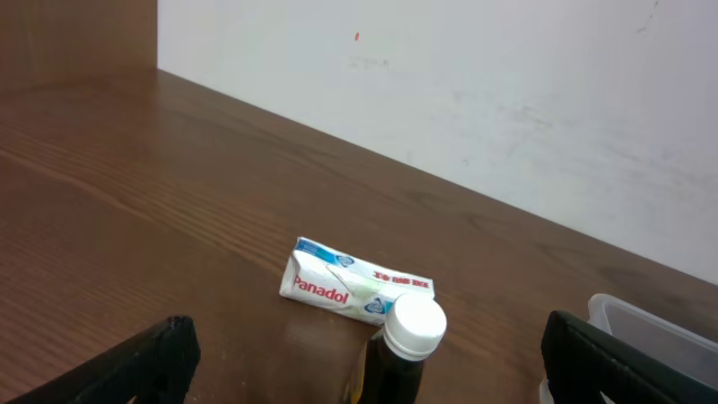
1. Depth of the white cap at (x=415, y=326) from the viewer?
0.183 meters
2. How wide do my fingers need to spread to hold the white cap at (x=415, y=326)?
0.029 meters
